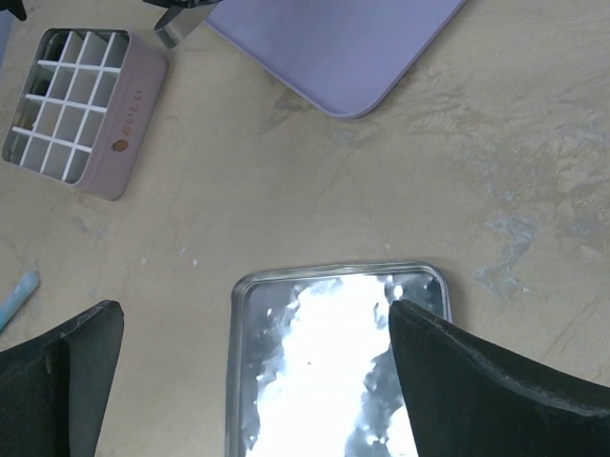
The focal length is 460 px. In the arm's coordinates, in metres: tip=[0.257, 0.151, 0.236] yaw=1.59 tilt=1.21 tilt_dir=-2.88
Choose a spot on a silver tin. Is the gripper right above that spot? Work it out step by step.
Silver tin: at (321, 451)
Spot straight below the gripper: (423, 344)
Error right in the image ≈ -0.083 m
Error up in the image ≈ -0.079 m
Image right, in the arm's axes = (cos(yaw), sin(yaw)) = (cos(1.59), sin(1.59)) = (-0.019, 1.000)
Image up, in the arm's axes = (-sin(yaw), cos(yaw)) = (-1.000, -0.019)
Move = error right × image right + error up × image up = -0.083 × (-0.019, 1.000) + (-0.079) × (-1.000, -0.019) = (0.081, -0.081) m
New position = tip + move = (0.257, 0.151) + (0.081, -0.081) = (0.338, 0.070) m
Distance to move = √(0.081² + (-0.081)²) = 0.115 m
Lined up (within 0.02 m)? 0.115 ≥ 0.02, so no
